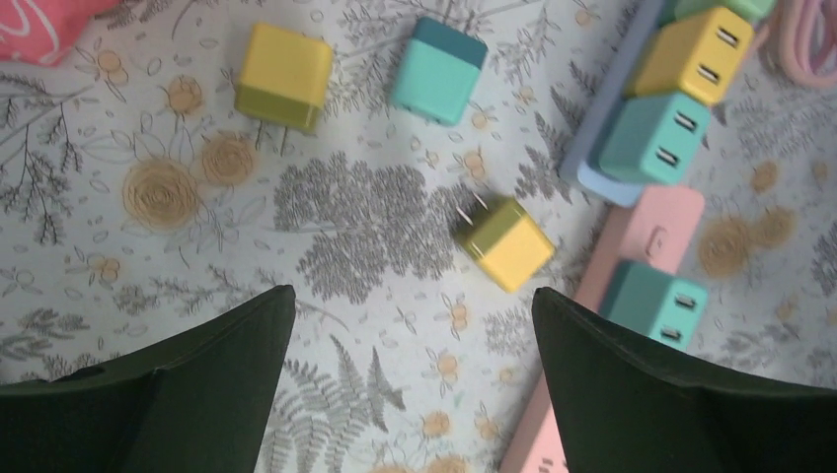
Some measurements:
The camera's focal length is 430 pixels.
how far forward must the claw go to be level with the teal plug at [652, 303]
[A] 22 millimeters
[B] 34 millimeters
[B]
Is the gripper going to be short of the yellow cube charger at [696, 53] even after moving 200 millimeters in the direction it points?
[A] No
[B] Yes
[A]
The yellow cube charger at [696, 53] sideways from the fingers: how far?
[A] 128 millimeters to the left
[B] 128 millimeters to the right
[B]
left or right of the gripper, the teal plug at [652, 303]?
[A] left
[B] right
[B]
